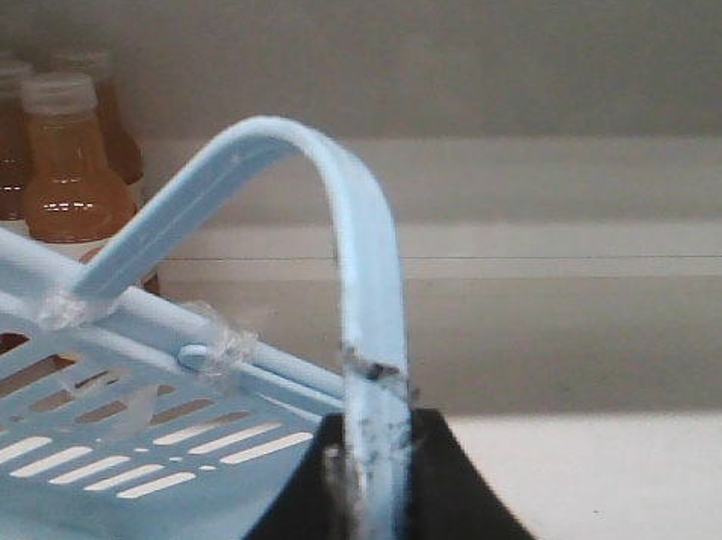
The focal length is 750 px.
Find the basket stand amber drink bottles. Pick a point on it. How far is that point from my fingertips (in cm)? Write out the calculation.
Where the fingertips would meet: pixel (384, 455), depth ≈ 12.0 cm
Basket stand amber drink bottles: pixel (59, 168), depth ≈ 39.8 cm
Forward = object depth − fingertip depth = 39.8 − 12.0 = 27.8 cm
Right of the fingertips ≈ -17.1 cm
Down from the fingertips ≈ -8.3 cm
Total distance = √(forward² + right² + down²) = √(27.8² + (-17.1)² + (-8.3)²) = 33.7 cm
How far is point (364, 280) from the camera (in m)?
0.107
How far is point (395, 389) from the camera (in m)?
0.102
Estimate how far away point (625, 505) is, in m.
0.382
